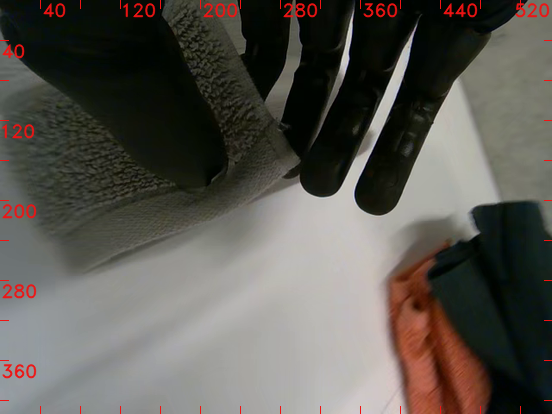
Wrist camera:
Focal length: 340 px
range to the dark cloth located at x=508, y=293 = 24.6 centimeters
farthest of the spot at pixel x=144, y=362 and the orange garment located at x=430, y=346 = the orange garment located at x=430, y=346
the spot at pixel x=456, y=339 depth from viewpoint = 26.8 centimeters
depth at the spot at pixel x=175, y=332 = 18.7 centimeters
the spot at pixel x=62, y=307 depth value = 15.7 centimeters
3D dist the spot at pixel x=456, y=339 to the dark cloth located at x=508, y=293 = 5.4 centimeters
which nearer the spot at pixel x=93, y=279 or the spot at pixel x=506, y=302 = the spot at pixel x=93, y=279
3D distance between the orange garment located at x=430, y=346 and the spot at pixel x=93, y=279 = 26.3 centimeters
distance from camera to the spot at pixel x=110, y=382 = 16.4 centimeters
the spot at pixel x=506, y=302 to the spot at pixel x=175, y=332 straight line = 23.1 centimeters
